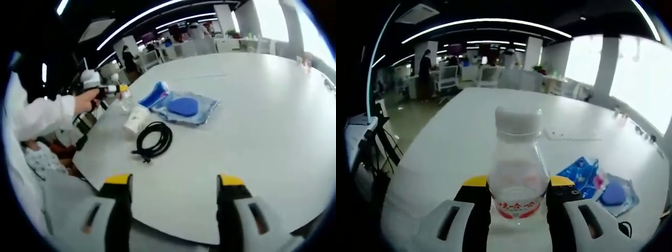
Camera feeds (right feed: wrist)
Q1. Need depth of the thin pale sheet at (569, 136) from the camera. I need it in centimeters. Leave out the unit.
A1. 38.3

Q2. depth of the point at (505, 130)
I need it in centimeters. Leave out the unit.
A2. 6.9

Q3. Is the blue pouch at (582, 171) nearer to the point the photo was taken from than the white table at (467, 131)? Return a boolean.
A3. True

